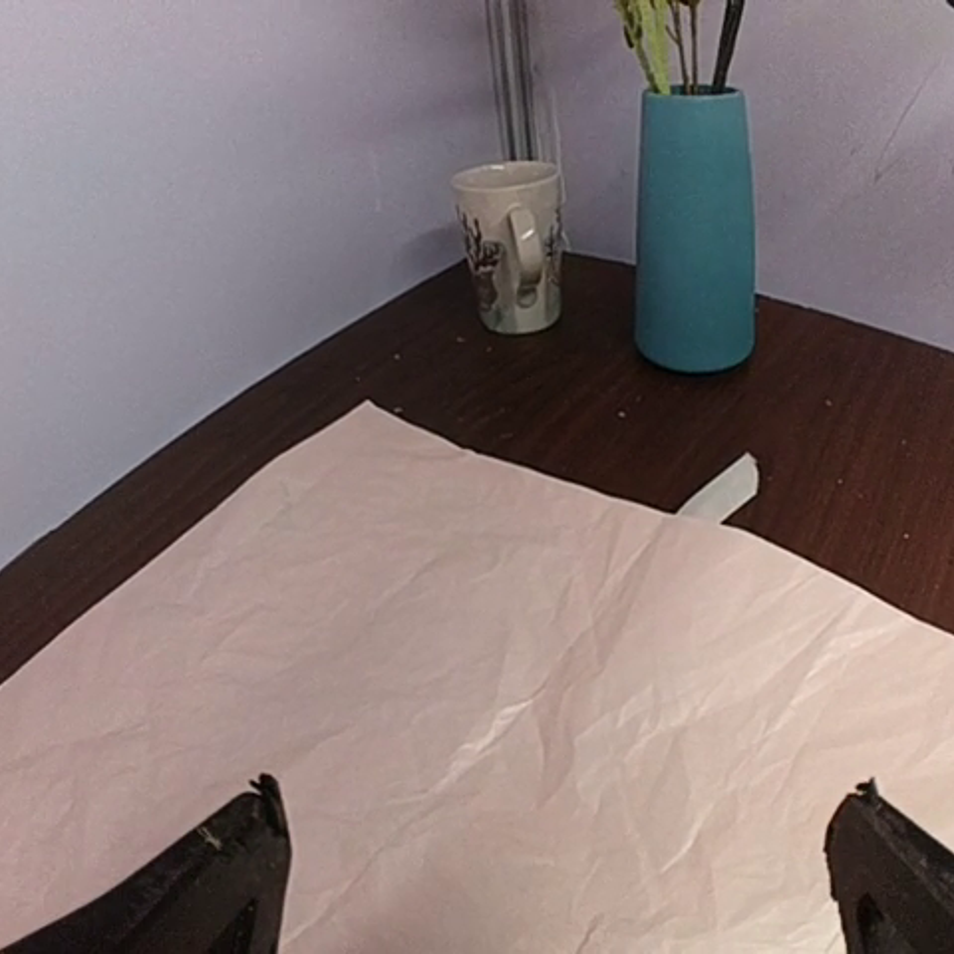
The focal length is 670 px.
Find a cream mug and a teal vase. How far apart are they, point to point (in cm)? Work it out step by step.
Cream mug: pixel (507, 199), depth ~ 48.8 cm
Teal vase: pixel (694, 309), depth ~ 46.9 cm
Difference in the image plane ~ 16.8 cm
Depth difference = 48.8 - 46.9 = 1.9 cm
Distance = sqrt(difference in the image plane**2 + depth difference**2) = sqrt(16.8**2 + 1.9**2) = 16.9 cm
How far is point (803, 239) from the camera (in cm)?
61.0
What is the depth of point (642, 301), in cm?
49.6
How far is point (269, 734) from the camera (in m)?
0.30
